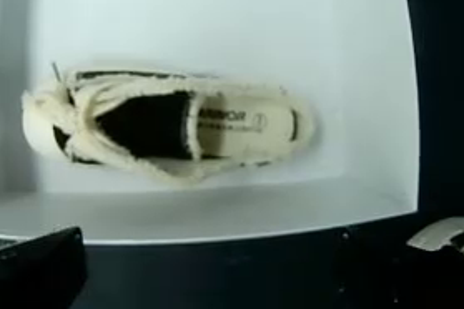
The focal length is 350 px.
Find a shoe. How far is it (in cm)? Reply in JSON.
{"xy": [163, 127], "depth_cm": 28.9}
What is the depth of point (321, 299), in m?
0.34
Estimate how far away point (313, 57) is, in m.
0.34
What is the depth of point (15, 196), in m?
0.32
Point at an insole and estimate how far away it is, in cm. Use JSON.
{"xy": [238, 127], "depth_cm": 31.5}
